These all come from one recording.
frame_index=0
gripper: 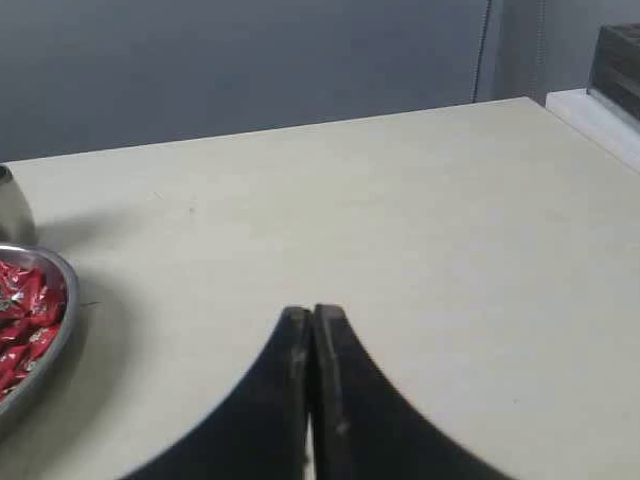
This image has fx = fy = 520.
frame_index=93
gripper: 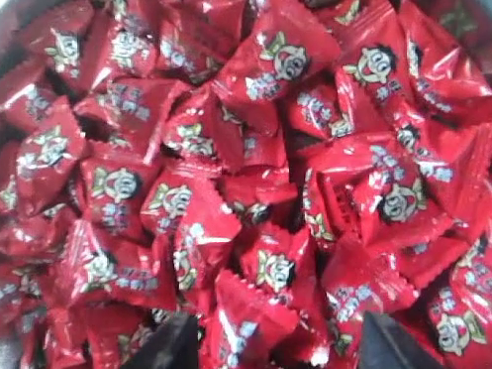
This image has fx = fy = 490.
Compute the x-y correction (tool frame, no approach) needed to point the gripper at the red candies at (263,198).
5 mm left and 20 mm up to line up with the red candies at (263,198).
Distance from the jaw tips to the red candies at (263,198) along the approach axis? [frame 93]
Estimated 56 mm.
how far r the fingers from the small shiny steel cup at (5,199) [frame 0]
approx 425 mm
